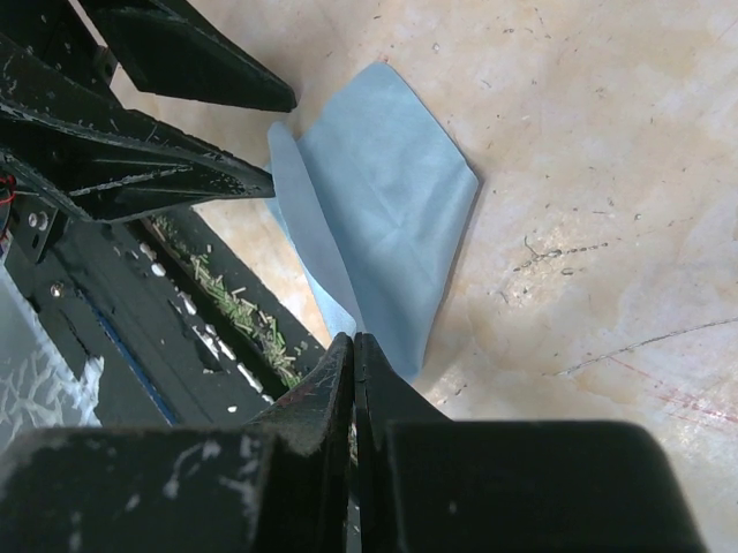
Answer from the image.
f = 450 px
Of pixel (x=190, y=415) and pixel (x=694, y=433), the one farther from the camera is pixel (x=190, y=415).
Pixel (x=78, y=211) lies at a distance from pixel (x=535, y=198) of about 18 cm.
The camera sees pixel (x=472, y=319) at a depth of 18 cm.
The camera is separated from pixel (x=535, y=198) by 16 cm.
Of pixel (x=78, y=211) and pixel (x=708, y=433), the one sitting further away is pixel (x=78, y=211).
